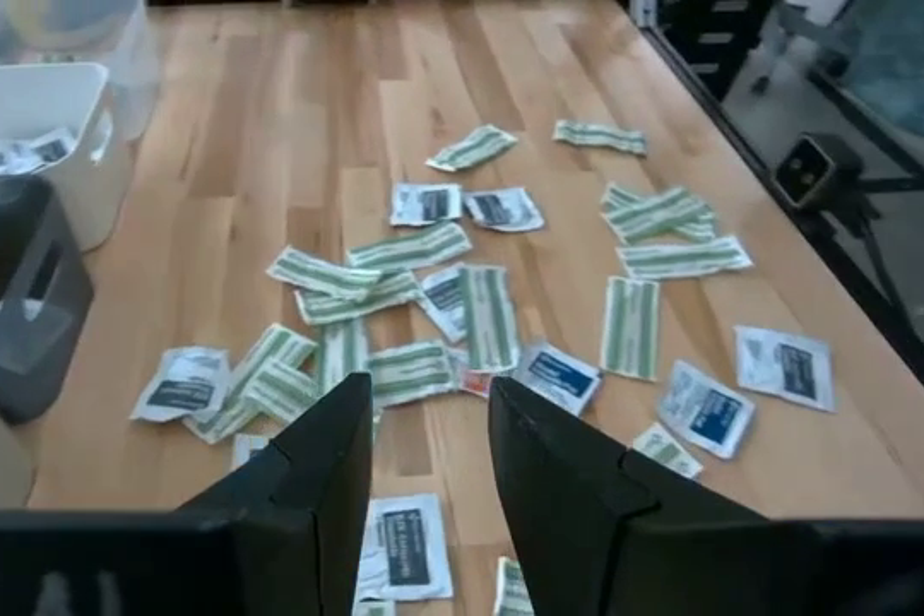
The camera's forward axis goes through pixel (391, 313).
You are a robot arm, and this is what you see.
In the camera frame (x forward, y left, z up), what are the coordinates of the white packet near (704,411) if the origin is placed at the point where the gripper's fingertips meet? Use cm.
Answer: (22.1, -17.8, -4.0)
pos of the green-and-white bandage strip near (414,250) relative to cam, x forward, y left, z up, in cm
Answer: (41.4, -1.8, 4.6)
